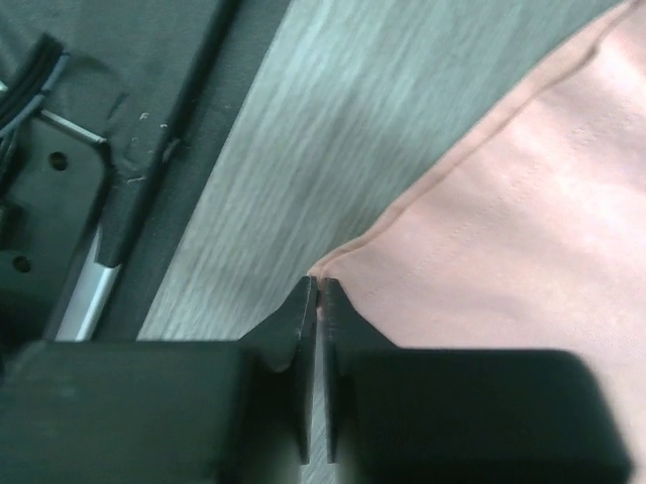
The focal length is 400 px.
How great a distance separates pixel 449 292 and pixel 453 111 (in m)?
0.068

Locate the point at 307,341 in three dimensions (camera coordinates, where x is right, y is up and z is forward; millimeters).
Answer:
(-4, -22, 88)

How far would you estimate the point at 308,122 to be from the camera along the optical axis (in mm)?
137

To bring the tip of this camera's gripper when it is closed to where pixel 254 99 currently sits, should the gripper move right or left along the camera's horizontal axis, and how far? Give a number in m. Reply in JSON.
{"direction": "left", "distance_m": 0.021}

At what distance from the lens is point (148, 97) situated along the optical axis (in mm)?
133

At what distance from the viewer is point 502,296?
0.156m

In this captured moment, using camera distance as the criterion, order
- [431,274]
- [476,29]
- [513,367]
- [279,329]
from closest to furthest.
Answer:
[513,367], [279,329], [476,29], [431,274]

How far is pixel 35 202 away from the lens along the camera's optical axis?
134 mm

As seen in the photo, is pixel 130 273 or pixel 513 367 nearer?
pixel 513 367

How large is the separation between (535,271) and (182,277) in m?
0.137

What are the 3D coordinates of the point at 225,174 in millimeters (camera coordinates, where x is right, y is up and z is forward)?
(-35, 24, 140)

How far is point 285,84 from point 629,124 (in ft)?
0.403

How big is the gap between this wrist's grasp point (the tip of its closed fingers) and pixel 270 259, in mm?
21

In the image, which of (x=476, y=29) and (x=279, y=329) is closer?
(x=279, y=329)

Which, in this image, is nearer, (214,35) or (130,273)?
(214,35)

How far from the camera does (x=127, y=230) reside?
0.480ft

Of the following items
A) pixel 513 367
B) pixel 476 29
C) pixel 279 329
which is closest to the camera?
pixel 513 367

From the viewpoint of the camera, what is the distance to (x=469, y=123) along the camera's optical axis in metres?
0.138

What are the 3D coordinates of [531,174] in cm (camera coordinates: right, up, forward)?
(7.6, 2.4, 14.3)

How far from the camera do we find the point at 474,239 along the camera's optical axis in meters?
0.149

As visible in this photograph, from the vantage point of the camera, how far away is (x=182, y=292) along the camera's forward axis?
152 millimetres

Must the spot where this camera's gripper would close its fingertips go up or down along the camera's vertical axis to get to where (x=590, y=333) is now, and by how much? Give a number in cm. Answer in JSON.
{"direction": "down", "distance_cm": 2.0}

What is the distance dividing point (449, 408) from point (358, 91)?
0.398 ft

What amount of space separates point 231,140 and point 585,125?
12.6 cm

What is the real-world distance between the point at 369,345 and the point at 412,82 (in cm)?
9.3

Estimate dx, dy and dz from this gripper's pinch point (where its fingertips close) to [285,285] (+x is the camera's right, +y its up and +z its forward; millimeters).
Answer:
(-12, 1, 3)

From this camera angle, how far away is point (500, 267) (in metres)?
0.153
